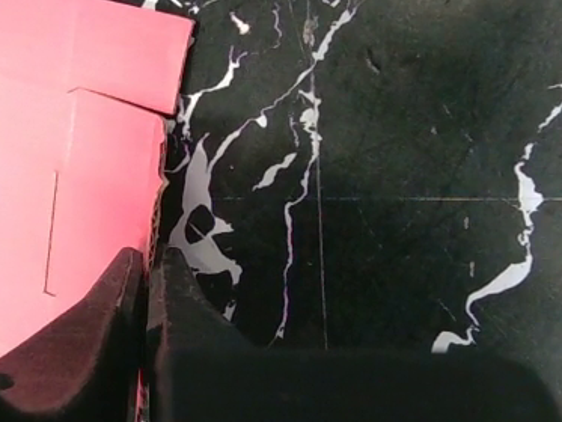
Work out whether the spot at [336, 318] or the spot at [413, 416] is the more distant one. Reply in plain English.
Of the spot at [336, 318] and the spot at [413, 416], the one sitting further away is the spot at [336, 318].

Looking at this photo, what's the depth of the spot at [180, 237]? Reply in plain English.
In camera coordinates, the spot at [180, 237] has a depth of 15.4 cm.

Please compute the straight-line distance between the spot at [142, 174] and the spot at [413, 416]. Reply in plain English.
Measured in 3D, the distance from the spot at [142, 174] to the spot at [413, 416] is 12.5 cm.

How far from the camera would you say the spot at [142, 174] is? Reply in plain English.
The spot at [142, 174] lies at roughly 15.1 cm from the camera.

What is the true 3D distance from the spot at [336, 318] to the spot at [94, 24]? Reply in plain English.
The actual distance between the spot at [336, 318] and the spot at [94, 24] is close to 8.7 cm.

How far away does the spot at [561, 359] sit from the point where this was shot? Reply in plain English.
The z-distance from the camera to the spot at [561, 359] is 13.5 cm.

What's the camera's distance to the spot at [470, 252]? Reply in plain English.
Seen from the camera, the spot at [470, 252] lies at a depth of 13.5 cm.

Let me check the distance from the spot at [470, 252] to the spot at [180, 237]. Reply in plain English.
Straight-line distance, the spot at [470, 252] to the spot at [180, 237]: 6.4 cm.

